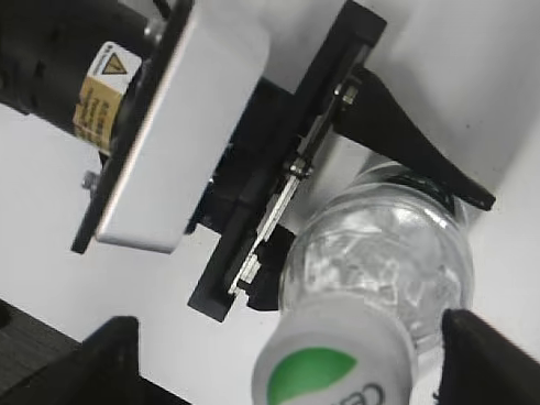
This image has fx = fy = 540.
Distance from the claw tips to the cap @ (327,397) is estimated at 2.3 cm.
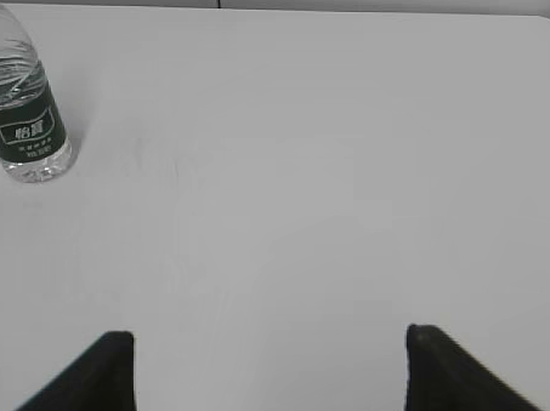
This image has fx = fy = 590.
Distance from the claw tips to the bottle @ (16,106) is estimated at 38.8 cm.
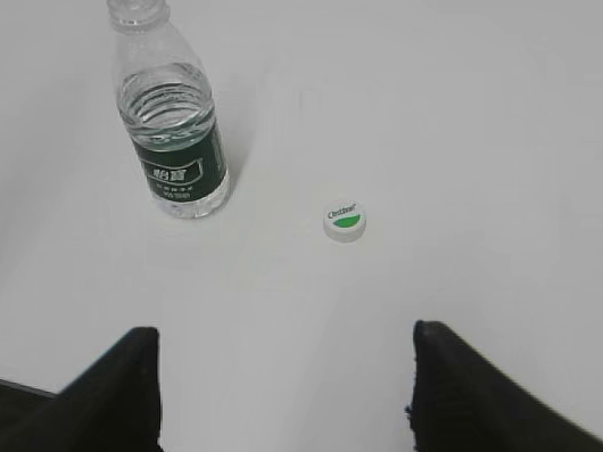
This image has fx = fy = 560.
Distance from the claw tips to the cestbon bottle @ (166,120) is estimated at 25.3 cm.
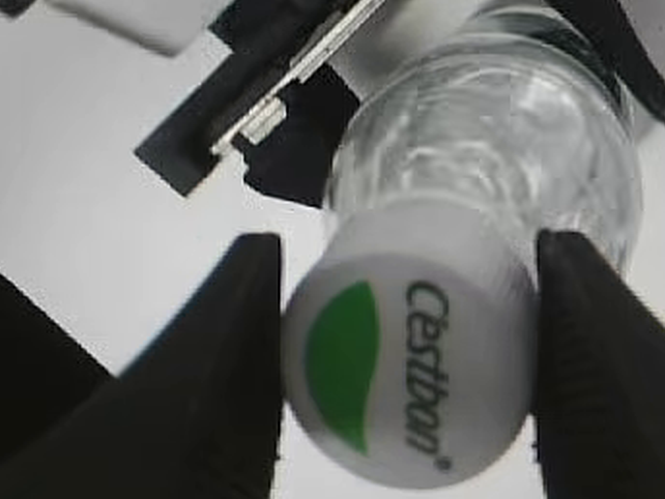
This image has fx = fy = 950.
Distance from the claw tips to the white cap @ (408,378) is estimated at 1.7 cm.
